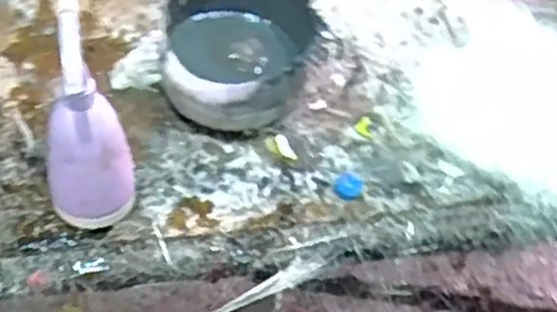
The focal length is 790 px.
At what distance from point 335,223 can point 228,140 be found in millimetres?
154

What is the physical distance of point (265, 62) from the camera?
912mm

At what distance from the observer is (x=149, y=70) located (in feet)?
3.028

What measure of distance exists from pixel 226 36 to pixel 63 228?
0.288 meters

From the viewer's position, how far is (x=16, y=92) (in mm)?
893

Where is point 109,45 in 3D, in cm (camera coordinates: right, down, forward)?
(-20.6, -13.4, 96.0)

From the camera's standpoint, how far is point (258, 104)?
0.837 meters

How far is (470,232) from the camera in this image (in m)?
0.858

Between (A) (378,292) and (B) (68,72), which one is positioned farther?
(A) (378,292)

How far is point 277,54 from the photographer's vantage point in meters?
0.914

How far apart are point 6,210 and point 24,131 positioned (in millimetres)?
107

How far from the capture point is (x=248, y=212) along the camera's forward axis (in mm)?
830

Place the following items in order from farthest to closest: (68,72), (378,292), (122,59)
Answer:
(122,59), (378,292), (68,72)

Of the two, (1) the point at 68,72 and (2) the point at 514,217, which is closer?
(1) the point at 68,72

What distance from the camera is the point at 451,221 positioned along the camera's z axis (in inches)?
33.87

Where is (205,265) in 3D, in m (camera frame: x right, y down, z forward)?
(-0.074, 0.111, 0.797)

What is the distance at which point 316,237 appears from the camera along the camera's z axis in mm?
827

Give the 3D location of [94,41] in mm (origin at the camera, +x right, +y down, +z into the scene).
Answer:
(-226, -140, 963)

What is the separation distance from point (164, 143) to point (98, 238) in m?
0.139

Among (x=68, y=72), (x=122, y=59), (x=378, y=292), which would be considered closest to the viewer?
(x=68, y=72)

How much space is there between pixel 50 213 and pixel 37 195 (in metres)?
0.026

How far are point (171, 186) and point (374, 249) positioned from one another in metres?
0.223
